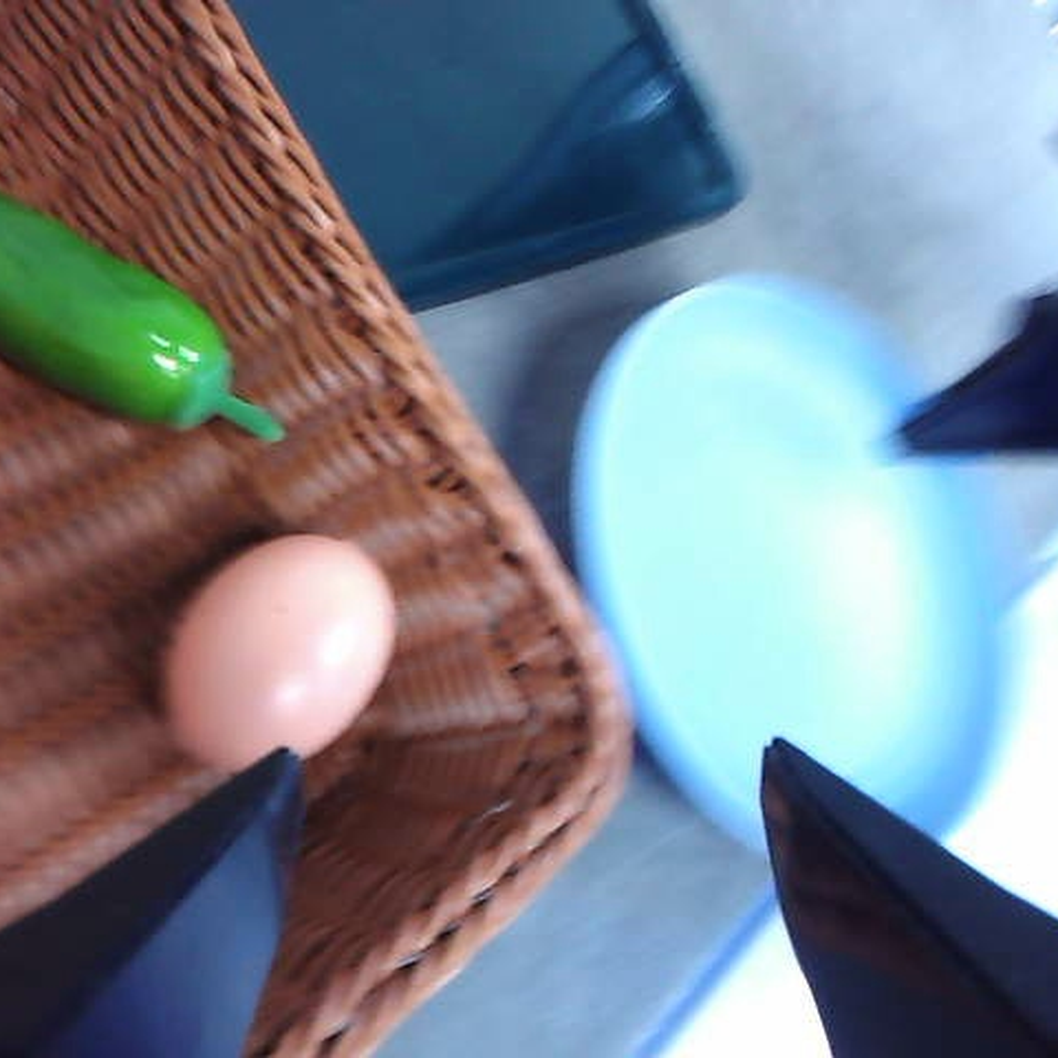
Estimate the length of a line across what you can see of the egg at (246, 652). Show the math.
Real size: about 4.7 cm
Opposite edges: (168, 652), (391, 652)
Size in the image = 391 - 168 = 223 px
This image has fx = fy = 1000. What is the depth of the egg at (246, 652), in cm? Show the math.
Depth = focal length * real size / size in the image = 1000 * 4.7 / 223 = 21.1 cm
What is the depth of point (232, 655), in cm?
20.6
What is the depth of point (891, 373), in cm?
43.1
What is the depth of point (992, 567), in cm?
44.3
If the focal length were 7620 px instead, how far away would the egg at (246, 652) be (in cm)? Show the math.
Depth = focal length * real size / size in the image = 7620 * 4.7 / 223 = 160.6 cm
